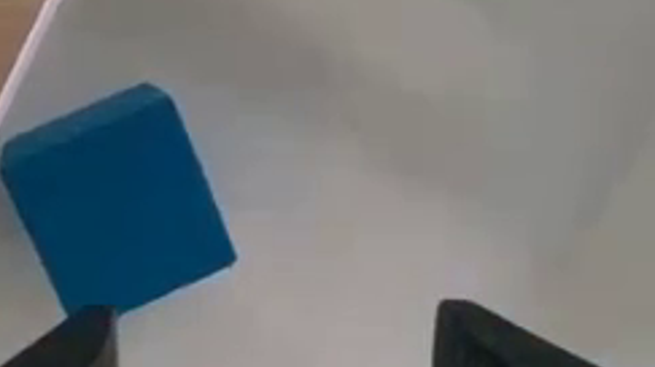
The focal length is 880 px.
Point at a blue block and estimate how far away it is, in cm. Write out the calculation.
Pixel: (106, 182)
Opposite edges: (34, 240), (200, 169)
Size in the image = sqrt((200 - 34)**2 + (240 - 169)**2) = 181 px
True size ~ 3.0 cm
Depth = focal length * true size / size in the image = 880 * 3.0 / 181 = 14.6 cm
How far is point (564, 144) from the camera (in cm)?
19.3
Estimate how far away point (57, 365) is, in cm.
8.7
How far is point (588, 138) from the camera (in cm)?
19.4
